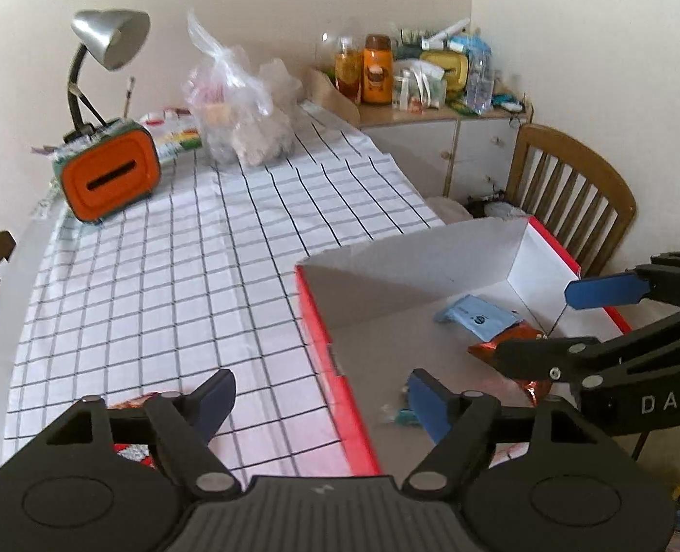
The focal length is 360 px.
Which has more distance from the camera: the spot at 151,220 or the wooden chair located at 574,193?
The wooden chair located at 574,193 is more distant.
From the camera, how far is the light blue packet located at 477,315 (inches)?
Roughly 14.8 inches from the viewpoint.
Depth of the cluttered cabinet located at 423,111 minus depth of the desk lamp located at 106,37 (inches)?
Looks like 15.6 inches.
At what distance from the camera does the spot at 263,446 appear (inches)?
That's 12.0 inches.
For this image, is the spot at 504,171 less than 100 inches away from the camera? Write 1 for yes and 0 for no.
1
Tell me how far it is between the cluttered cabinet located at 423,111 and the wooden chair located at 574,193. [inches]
My estimate is 19.7 inches.
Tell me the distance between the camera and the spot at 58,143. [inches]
Its depth is about 29.7 inches.
